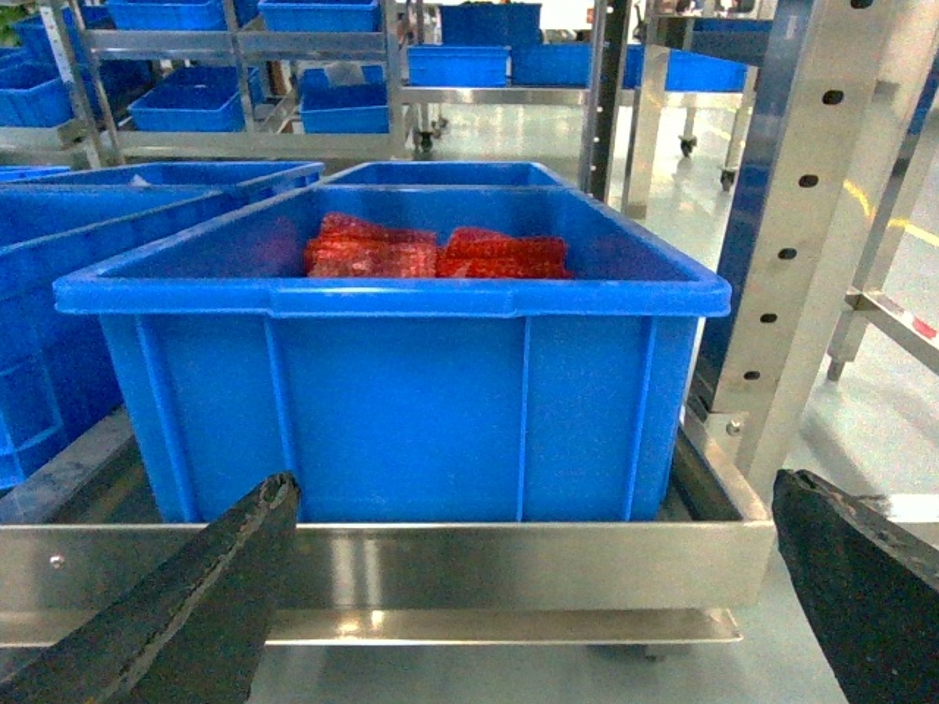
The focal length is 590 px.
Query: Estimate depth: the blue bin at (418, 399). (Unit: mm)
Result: about 326mm
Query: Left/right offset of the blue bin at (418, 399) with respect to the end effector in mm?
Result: 46mm to the left
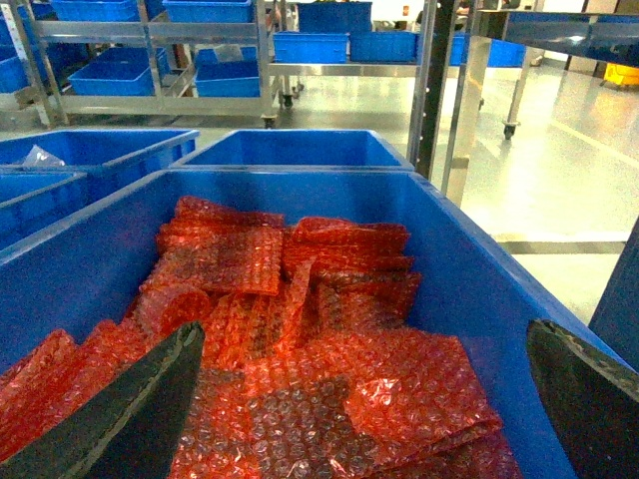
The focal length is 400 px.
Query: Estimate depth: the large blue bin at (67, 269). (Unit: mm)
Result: about 315mm
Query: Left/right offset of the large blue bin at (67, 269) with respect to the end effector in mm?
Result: 217mm to the left
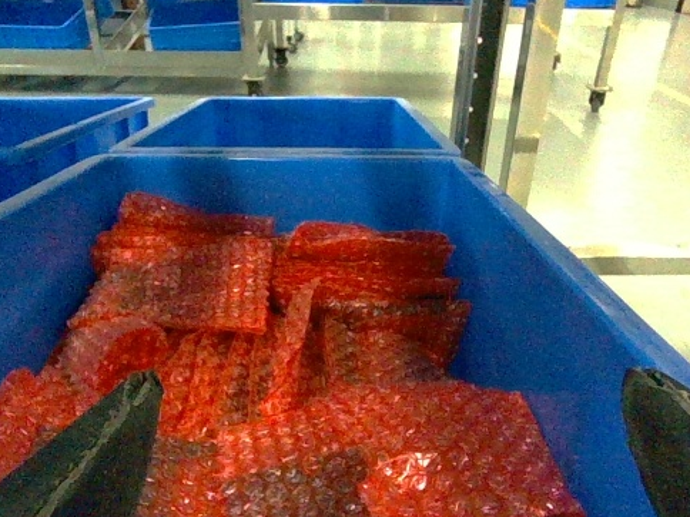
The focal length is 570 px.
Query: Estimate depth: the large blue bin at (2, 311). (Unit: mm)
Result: about 350mm
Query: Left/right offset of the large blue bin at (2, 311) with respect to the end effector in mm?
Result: 218mm to the left
